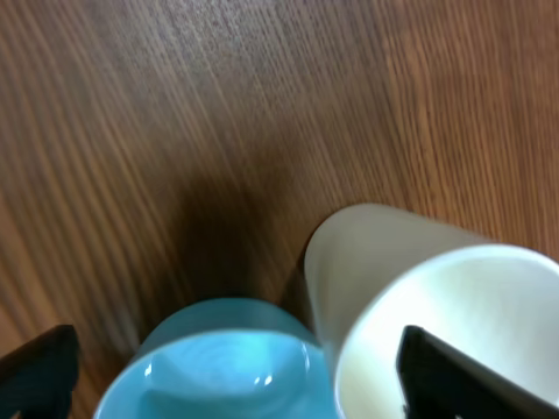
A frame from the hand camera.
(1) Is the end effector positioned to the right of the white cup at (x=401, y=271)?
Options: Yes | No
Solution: No
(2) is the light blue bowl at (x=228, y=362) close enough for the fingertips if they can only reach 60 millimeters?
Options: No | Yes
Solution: No
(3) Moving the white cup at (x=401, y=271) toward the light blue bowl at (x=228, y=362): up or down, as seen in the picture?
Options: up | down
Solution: down
